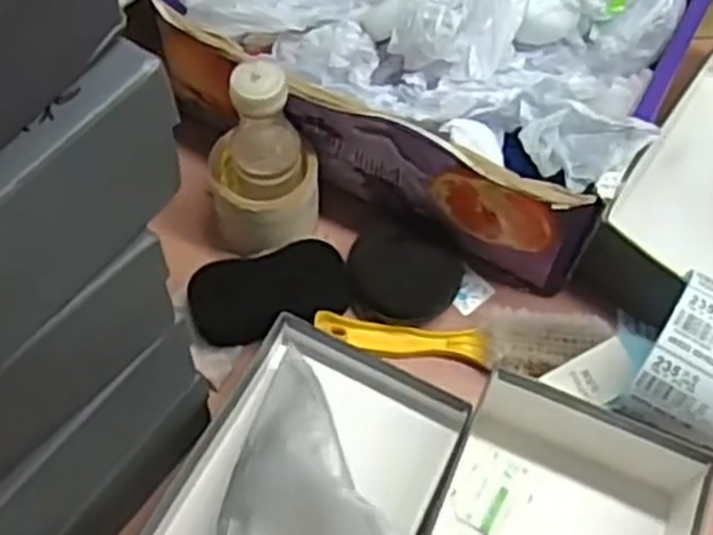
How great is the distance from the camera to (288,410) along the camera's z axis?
62.5 cm

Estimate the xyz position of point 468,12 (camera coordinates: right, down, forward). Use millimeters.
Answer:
(86, -196, 661)

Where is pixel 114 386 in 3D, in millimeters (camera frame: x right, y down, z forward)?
(-136, 67, 493)

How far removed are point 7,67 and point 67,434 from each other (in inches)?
9.25

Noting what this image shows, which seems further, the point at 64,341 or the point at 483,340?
the point at 483,340

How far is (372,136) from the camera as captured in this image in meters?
0.670

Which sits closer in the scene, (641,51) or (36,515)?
(36,515)

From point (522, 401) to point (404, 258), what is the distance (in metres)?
0.150

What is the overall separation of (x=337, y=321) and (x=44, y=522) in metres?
0.265

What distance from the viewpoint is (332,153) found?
2.365 ft

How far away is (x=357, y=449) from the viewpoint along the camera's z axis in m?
0.648

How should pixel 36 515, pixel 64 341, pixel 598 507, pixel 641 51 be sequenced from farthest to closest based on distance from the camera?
1. pixel 641 51
2. pixel 598 507
3. pixel 36 515
4. pixel 64 341

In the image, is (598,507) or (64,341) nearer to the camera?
(64,341)

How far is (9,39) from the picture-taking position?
31.2 cm

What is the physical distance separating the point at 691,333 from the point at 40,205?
0.454 meters

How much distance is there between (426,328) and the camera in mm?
711

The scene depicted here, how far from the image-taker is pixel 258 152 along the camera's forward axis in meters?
0.668

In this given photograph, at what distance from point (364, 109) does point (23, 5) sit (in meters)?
0.366

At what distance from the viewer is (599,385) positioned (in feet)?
2.191

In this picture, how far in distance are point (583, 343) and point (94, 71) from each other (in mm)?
454

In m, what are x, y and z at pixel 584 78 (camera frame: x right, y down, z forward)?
(0.186, -0.154, 0.705)

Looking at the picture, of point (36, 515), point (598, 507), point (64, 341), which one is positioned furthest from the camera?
point (598, 507)

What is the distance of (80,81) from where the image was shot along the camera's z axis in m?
0.354
